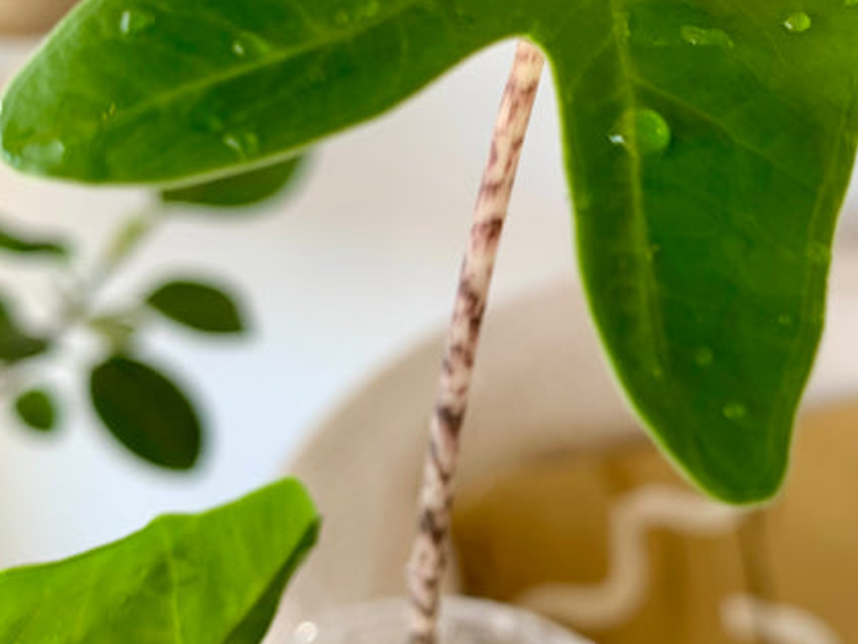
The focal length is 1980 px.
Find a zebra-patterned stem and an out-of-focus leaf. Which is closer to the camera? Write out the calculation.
Zebra-patterned stem: pixel (459, 371), depth: about 51.6 cm
Out-of-focus leaf: pixel (241, 186), depth: about 79.1 cm
Comparison: 51.6 < 79.1
Closer to the camera: zebra-patterned stem
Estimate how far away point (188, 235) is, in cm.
108.6
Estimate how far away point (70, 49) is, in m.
0.441
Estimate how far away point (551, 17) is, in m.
0.459
